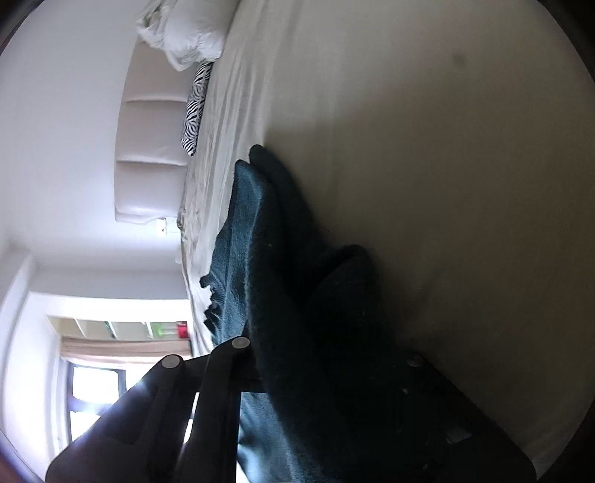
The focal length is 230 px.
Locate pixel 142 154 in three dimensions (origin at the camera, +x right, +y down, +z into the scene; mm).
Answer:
(-1089, -657, 1372)

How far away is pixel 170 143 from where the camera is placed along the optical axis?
140.4 cm

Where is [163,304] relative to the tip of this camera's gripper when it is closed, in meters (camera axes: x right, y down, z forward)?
(-1.284, 0.608, 1.927)

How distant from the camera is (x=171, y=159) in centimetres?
147.4

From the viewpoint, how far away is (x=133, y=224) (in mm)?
1844

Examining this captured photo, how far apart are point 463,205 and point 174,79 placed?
5.765 ft

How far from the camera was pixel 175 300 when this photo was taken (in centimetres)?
208.7

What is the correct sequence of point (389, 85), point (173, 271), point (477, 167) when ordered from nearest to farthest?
point (477, 167) < point (389, 85) < point (173, 271)

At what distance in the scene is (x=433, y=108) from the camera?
0.080 metres

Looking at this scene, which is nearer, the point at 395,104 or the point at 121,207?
the point at 395,104

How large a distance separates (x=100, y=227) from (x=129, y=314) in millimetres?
971

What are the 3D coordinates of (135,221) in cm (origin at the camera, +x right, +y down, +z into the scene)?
(-136.4, -17.7, 172.9)

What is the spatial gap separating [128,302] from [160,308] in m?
0.363

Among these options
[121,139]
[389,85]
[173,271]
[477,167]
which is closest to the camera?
[477,167]

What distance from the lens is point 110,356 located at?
1.893 meters

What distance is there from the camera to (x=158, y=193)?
5.234ft

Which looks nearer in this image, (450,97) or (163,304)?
(450,97)

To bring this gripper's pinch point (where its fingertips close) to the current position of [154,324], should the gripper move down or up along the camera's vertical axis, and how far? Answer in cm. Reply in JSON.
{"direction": "down", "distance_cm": 100.1}

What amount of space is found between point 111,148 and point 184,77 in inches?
33.72

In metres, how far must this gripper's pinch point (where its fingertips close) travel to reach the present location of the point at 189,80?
1.694

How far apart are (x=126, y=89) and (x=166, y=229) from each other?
137.2 cm

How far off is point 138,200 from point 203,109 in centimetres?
99.1

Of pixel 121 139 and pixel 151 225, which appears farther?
pixel 151 225

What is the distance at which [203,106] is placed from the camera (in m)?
1.082

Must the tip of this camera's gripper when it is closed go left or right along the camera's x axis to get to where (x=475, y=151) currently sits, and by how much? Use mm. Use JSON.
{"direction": "right", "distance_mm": 78}

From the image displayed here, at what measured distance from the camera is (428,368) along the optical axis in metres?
0.064

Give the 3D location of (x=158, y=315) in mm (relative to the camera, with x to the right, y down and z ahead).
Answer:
(-1411, 810, 2118)
